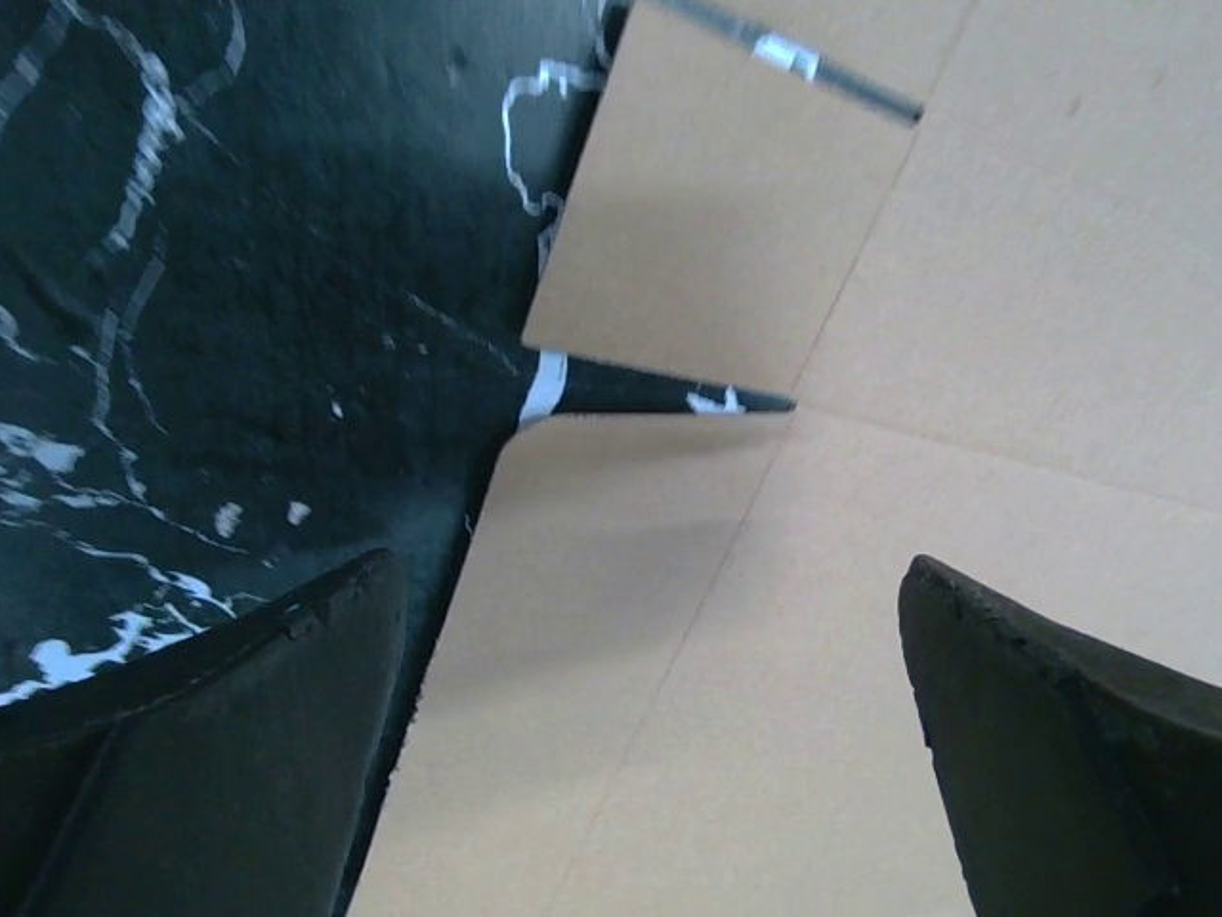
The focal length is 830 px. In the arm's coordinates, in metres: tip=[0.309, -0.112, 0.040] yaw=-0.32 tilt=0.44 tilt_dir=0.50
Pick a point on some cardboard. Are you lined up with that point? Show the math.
Cardboard: at (1102, 295)
Where the gripper would land: (615, 494)
Offset right in the image: about 0.110 m
Offset up in the image: about 0.030 m
Image right, in the arm's axes = (cos(yaw), sin(yaw)) = (cos(-0.32), sin(-0.32)) = (0.949, -0.315)
Image up, in the arm's axes = (-sin(yaw), cos(yaw)) = (0.315, 0.949)
Move = offset right * image right + offset up * image up = 0.110 * (0.949, -0.315) + 0.030 * (0.315, 0.949) = (0.114, -0.006) m
New position = tip + move = (0.309, -0.112) + (0.114, -0.006) = (0.423, -0.118) m
Distance to move = sqrt(0.114^2 + (-0.006)^2) = 0.114 m
Lined up (within 0.02 m)? 0.114 >= 0.02, so no
